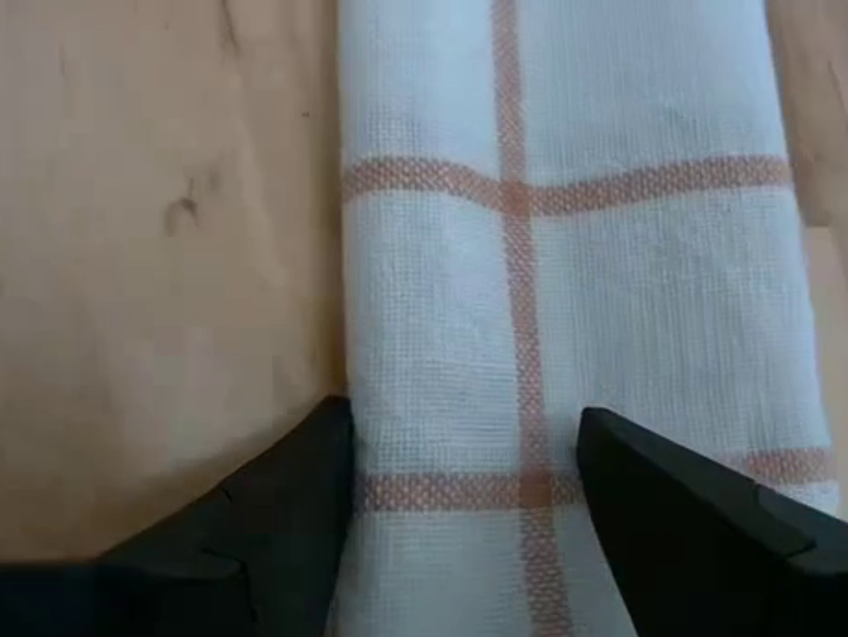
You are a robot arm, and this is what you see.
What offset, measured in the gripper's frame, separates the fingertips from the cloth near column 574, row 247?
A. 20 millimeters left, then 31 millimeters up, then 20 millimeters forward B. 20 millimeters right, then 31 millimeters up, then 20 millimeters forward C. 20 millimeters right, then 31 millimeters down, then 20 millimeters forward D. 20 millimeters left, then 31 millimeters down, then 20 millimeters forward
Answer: B
